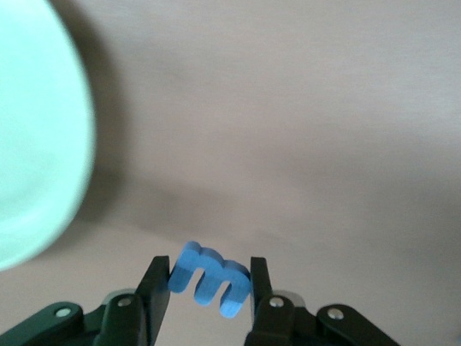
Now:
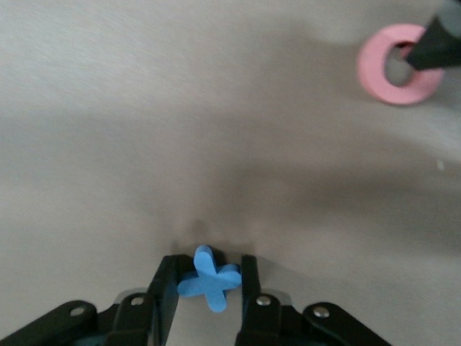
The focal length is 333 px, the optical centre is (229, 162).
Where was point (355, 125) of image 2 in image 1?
out of view
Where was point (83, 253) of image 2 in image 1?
[361, 291]
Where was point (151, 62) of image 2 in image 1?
[457, 177]
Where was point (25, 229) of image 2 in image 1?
[324, 271]
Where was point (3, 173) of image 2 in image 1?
[321, 232]
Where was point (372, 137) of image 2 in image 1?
out of view
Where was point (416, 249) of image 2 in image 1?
out of view
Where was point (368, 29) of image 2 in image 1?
out of view
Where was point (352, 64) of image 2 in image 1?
out of view
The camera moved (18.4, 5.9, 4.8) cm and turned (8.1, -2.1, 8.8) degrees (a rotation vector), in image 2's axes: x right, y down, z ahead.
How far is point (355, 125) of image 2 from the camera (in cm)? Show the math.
In image 1: out of view, so can't triangulate
Estimated depth ≈ 14.6 cm
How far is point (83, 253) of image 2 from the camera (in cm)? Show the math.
In image 1: (361, 291)
Lens distortion: small
Corrected for the turn = (361, 291) rotated by (-8.1, 2.1, -8.8) degrees = (408, 326)
Parallax in x = 408 - 83 = 325 px
Pixels from centre = 408 - 229 = 179 px
Depth = (focal length · move right - pixels from centre · move ahead) / parallax = (333 · 18.4 - 179 · 4.8) / 325 = (6127.2 - 859.2) / 325 = 5268 / 325 = 16.2 cm
